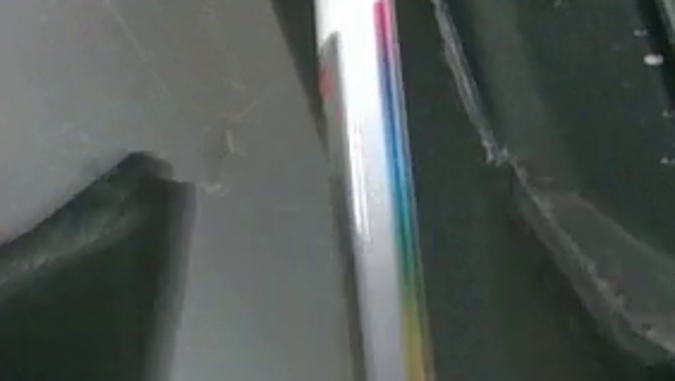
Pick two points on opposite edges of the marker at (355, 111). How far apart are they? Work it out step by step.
Real span ≈ 1.1 cm
Opposite edges: (325, 114), (404, 107)
Span in the image = √((404 - 325)² + (114 - 107)²) = 79 px
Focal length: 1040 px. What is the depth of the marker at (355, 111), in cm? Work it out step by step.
Depth = focal length × real span / span in the image = 1040 × 1.1 / 79 = 14.5 cm
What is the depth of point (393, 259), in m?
0.134
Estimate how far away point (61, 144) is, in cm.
49.3
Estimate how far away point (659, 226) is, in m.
0.297
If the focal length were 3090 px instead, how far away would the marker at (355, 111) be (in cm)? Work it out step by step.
Depth = focal length × real span / span in the image = 3090 × 1.1 / 79 = 43.0 cm
